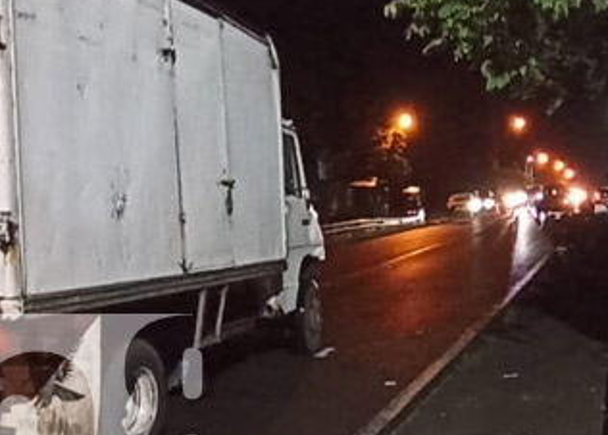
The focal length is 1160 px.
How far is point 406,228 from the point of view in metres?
47.4

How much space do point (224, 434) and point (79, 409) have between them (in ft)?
6.13

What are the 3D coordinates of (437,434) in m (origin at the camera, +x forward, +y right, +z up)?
(8.05, 0.91, -1.48)

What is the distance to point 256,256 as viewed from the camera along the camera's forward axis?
9.74 meters

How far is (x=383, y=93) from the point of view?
51012 millimetres

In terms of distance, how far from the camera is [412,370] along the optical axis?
10724 mm

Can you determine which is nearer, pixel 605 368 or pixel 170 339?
pixel 170 339

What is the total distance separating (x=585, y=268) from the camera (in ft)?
70.2

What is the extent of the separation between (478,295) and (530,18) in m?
11.5

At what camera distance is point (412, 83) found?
5375 cm

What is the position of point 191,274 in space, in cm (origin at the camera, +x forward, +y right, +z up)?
(814, -79, -40)

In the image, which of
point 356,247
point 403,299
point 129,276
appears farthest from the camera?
point 356,247

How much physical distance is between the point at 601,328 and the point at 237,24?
6015 mm

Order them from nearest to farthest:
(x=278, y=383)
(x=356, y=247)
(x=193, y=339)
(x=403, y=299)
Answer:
(x=193, y=339) < (x=278, y=383) < (x=403, y=299) < (x=356, y=247)

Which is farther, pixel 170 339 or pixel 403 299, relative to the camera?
pixel 403 299

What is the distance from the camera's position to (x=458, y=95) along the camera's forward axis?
67.3m

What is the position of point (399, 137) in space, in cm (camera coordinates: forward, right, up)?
(6268, 502, 425)

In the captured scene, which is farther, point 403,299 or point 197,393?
point 403,299

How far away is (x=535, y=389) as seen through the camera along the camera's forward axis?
31.3ft

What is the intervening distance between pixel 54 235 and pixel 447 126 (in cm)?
7590

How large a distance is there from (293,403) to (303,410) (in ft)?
1.06

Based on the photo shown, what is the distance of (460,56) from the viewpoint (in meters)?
6.51

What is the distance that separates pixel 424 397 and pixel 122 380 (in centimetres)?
299
